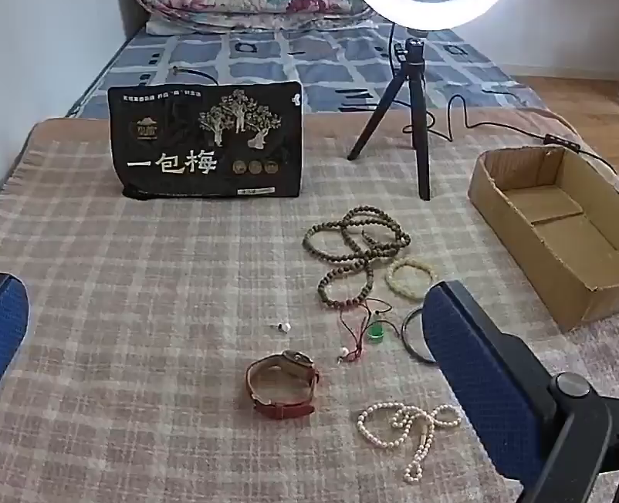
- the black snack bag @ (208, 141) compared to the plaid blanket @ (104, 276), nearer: plaid blanket
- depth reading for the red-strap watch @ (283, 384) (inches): 16
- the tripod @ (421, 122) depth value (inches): 23
